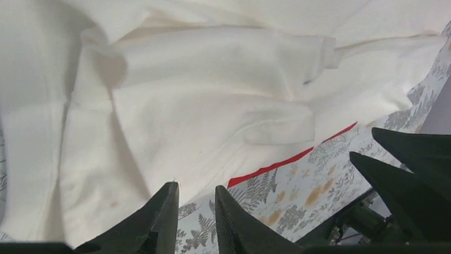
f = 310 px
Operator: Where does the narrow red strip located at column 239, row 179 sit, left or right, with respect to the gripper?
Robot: It's right for the narrow red strip located at column 239, row 179.
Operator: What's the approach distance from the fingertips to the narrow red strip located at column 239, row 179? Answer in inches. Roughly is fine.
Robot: Approx. 3 in.
